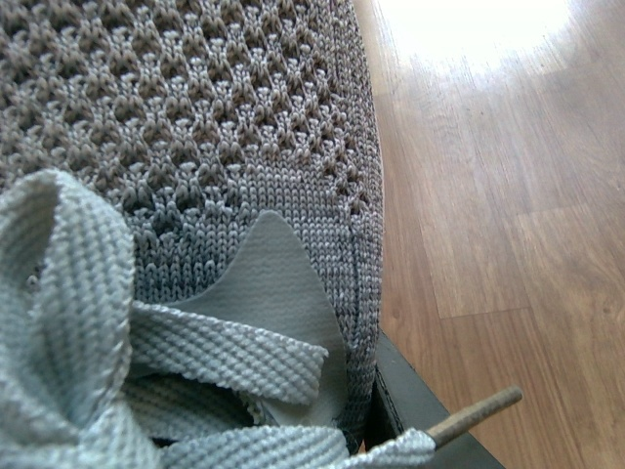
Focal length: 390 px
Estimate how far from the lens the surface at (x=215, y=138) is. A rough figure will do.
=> About 0.08 meters from the camera.
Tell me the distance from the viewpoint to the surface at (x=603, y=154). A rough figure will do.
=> The surface at (x=603, y=154) sits about 0.54 meters away.
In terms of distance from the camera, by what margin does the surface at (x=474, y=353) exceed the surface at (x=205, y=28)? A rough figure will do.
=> Close to 0.39 meters.
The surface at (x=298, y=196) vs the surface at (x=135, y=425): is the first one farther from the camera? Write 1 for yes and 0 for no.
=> 1
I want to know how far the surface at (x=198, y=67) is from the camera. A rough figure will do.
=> Close to 0.08 meters.
